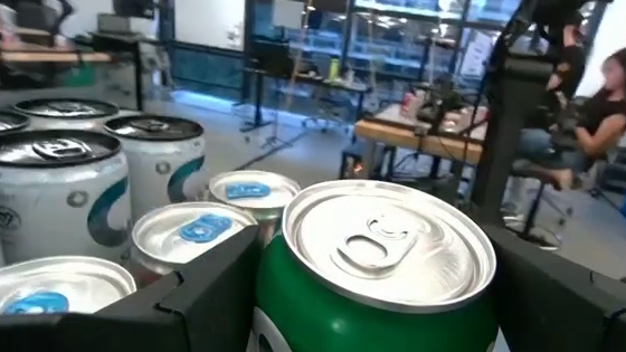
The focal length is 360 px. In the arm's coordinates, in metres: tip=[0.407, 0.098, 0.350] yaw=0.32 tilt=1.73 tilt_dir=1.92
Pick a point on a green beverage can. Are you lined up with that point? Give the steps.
Green beverage can: at (375, 308)
Going straight down, the gripper lands at: (371, 243)
Error right in the image: about -0.002 m
Error up in the image: about -0.033 m
Image right, in the arm's axes = (cos(yaw), sin(yaw)) = (cos(0.32), sin(0.32)) = (0.949, 0.315)
Image up, in the arm's axes = (-sin(yaw), cos(yaw)) = (-0.315, 0.949)
Move = error right * image right + error up * image up = -0.002 * (0.949, 0.315) + (-0.033) * (-0.315, 0.949) = (0.008, -0.032) m
New position = tip + move = (0.407, 0.098) + (0.008, -0.032) = (0.415, 0.066) m
Distance to move = sqrt(0.008^2 + (-0.032)^2) = 0.033 m
Lined up (within 0.02 m)? 0.033 >= 0.02, so no
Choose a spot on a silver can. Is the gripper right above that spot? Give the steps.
Silver can: at (161, 139)
Going straight down, the gripper lands at: (371, 243)
Error right in the image: about -0.104 m
Error up in the image: about 0.082 m
Image right, in the arm's axes = (cos(yaw), sin(yaw)) = (cos(0.32), sin(0.32)) = (0.949, 0.315)
Image up, in the arm's axes = (-sin(yaw), cos(yaw)) = (-0.315, 0.949)
Move = error right * image right + error up * image up = -0.104 * (0.949, 0.315) + 0.082 * (-0.315, 0.949) = (-0.125, 0.045) m
New position = tip + move = (0.407, 0.098) + (-0.125, 0.045) = (0.282, 0.143) m
Distance to move = sqrt((-0.125)^2 + 0.045^2) = 0.133 m
Lined up (within 0.02 m)? 0.133 >= 0.02, so no
